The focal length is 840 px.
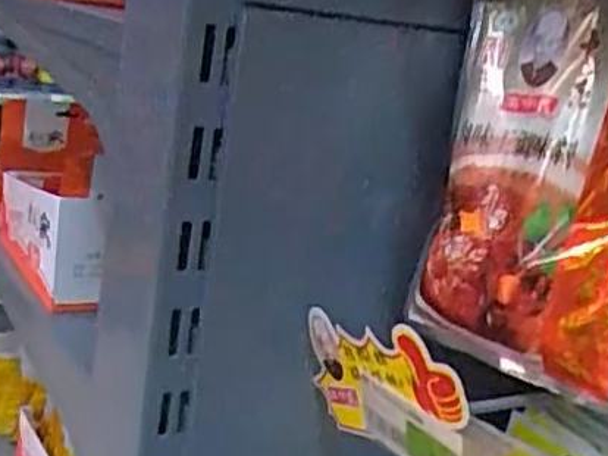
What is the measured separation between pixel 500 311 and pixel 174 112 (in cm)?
26.1

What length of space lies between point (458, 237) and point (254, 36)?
0.157 metres

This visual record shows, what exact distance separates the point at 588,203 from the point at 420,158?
21.3 centimetres

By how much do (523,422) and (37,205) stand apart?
1.430ft

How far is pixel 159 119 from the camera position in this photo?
1.972 ft

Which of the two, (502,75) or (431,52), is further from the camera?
(431,52)

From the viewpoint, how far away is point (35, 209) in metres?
0.720

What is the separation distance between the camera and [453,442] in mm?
409

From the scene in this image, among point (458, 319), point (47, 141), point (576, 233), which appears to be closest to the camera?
point (576, 233)

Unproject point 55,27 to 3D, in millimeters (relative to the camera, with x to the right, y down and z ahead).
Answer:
(-185, -148, 620)

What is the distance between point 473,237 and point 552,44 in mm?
101

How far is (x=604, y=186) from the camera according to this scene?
414 millimetres

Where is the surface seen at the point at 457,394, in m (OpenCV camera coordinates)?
(0.070, 0.077, 0.392)

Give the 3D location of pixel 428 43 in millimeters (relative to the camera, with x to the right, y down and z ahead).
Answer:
(69, -104, 499)

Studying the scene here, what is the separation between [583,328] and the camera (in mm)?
417

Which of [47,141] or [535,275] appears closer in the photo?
[535,275]

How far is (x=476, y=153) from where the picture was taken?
0.462 meters

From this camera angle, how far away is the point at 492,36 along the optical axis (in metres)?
0.469

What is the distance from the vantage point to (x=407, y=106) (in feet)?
1.873

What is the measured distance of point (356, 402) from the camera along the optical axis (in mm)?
490

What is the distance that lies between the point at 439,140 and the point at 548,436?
21.0 cm

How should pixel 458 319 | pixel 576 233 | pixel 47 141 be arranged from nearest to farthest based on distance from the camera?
pixel 576 233
pixel 458 319
pixel 47 141
